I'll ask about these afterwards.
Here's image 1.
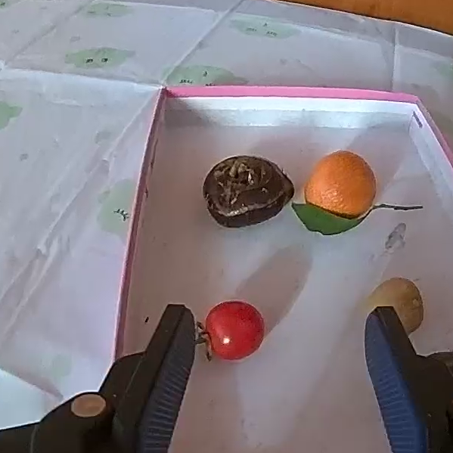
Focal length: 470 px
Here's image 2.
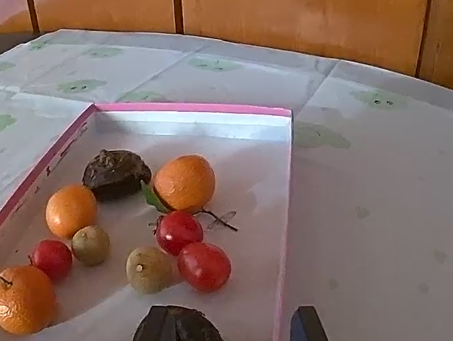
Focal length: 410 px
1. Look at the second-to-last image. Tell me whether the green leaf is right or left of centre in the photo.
Right.
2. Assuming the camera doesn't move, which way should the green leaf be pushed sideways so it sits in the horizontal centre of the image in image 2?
Right.
